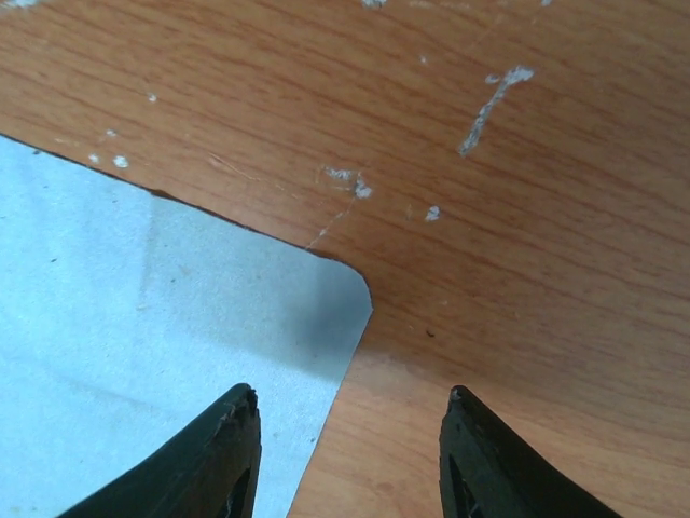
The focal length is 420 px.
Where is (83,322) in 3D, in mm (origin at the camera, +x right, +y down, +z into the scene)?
(-71, 18, 114)

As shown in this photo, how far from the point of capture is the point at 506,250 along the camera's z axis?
0.095 m

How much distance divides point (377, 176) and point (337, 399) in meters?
0.060

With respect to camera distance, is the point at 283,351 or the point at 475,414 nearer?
the point at 475,414

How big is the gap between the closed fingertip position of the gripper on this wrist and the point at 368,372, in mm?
15

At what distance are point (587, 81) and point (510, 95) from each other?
0.015 metres

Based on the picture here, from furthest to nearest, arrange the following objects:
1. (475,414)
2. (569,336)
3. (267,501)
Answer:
(267,501) > (569,336) > (475,414)

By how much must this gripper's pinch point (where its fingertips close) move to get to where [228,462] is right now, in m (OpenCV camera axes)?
(-0.022, 0.004, -0.020)

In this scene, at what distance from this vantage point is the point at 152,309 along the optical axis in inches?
4.35

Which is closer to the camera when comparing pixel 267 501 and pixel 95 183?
pixel 95 183

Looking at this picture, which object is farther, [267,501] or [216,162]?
[267,501]

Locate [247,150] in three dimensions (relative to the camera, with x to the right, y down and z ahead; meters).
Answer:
(-0.022, -0.024, 0.095)

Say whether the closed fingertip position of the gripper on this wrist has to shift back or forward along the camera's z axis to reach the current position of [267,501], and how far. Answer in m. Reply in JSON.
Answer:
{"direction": "forward", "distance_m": 0.033}

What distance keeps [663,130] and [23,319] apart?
16.3 cm

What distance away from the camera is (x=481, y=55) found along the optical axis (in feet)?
0.273

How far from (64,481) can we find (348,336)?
110mm

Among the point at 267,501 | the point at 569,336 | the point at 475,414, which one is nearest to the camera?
the point at 475,414

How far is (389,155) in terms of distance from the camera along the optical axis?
92 mm

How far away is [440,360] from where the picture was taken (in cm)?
10.6

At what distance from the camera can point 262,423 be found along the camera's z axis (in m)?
0.119

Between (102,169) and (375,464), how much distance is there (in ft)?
0.347

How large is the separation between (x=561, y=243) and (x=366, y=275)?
4.4cm

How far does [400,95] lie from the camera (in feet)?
0.287

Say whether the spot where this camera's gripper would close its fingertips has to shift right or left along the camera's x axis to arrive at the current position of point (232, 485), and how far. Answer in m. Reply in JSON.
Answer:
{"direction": "left", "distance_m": 0.023}

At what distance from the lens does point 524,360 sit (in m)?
0.104

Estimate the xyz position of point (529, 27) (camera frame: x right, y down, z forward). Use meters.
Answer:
(0.036, -0.044, 0.081)

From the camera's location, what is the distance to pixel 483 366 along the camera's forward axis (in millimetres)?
105
